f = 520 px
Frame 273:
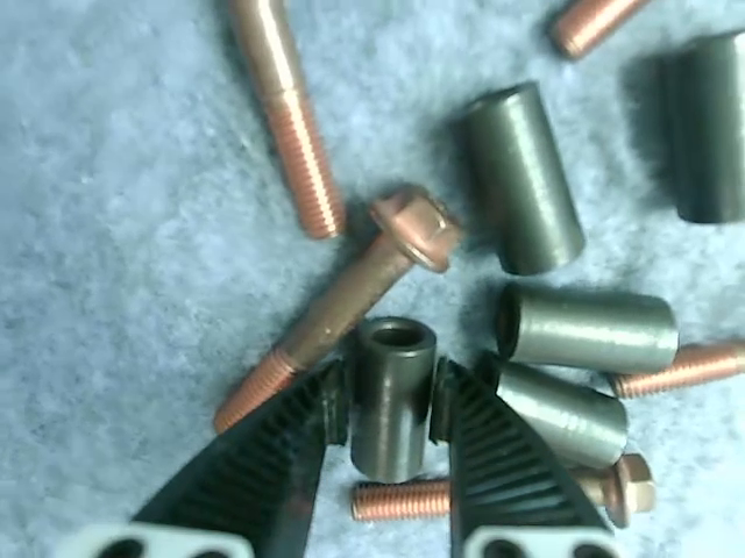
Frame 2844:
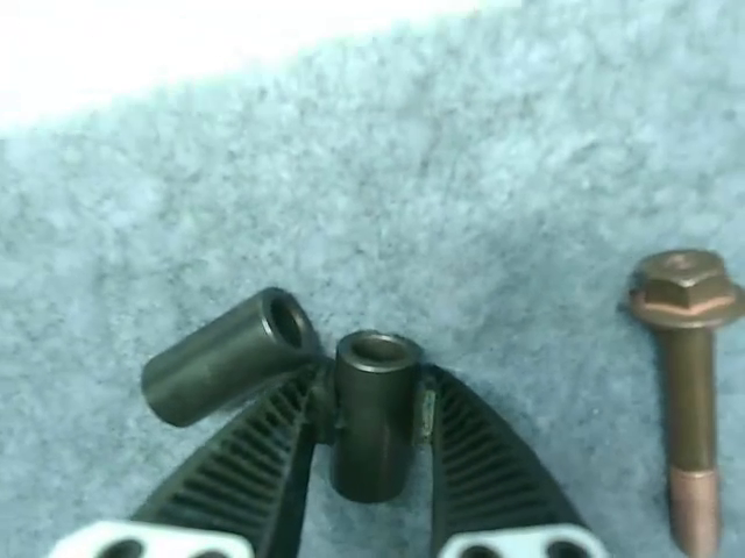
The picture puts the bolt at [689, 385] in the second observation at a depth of 10.4 centimeters.
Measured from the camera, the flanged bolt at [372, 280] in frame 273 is 10.7 centimeters away.
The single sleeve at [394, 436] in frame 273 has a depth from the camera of 11.4 centimeters.
